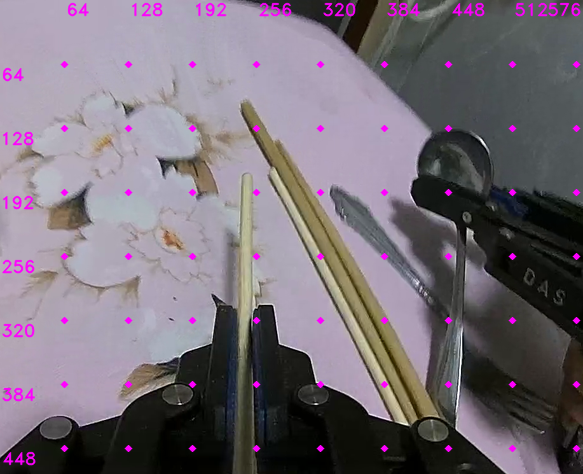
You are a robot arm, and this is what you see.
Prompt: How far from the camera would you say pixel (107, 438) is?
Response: 6.6 centimetres.

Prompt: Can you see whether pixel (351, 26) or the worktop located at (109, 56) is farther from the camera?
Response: Pixel (351, 26).

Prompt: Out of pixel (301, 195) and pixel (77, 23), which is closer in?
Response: Pixel (301, 195).

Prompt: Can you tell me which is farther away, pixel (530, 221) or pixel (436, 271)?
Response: Pixel (436, 271).

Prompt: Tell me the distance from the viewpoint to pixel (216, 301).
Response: 16.0 centimetres.

